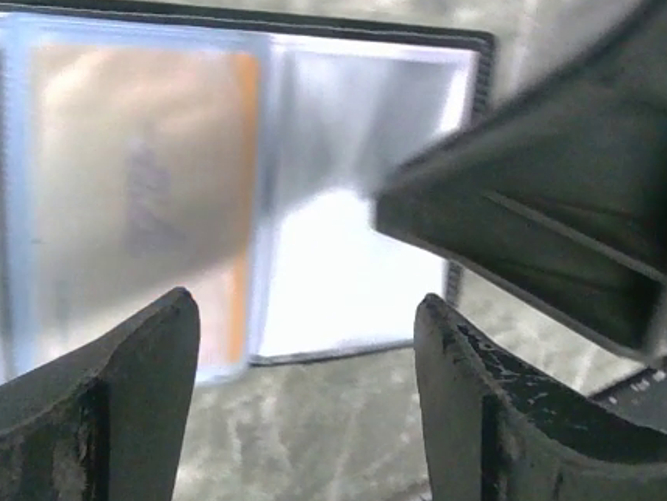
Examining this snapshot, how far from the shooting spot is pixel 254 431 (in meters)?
0.220

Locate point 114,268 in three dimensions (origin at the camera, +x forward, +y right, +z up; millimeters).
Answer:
(180, -59, -5)

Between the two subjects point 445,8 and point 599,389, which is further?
point 599,389

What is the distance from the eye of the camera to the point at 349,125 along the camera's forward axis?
0.642 ft

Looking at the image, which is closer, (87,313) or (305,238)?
(87,313)

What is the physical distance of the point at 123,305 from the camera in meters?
0.185

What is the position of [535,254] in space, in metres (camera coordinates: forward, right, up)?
(0.166, 0.050, -0.001)

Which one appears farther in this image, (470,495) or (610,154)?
(610,154)

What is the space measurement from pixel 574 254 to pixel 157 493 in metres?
0.108

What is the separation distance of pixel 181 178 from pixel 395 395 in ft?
0.375

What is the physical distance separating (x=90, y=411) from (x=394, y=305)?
154 millimetres

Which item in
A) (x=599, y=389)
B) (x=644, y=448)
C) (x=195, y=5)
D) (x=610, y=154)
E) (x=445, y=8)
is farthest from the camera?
(x=599, y=389)

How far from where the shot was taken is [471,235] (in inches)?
6.79

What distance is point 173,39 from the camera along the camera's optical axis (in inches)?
6.52

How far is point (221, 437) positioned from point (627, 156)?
0.146 m

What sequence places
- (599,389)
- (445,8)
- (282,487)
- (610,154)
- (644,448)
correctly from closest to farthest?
1. (644,448)
2. (610,154)
3. (445,8)
4. (282,487)
5. (599,389)

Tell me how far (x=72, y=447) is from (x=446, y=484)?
0.154 ft

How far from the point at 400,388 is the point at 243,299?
2.92 inches

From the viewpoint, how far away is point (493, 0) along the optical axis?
8.00 inches

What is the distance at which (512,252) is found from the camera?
0.169 m

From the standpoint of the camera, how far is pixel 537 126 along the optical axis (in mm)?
146

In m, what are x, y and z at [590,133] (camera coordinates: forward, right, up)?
(0.141, 0.054, 0.025)

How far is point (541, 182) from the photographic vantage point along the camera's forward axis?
15.4 centimetres
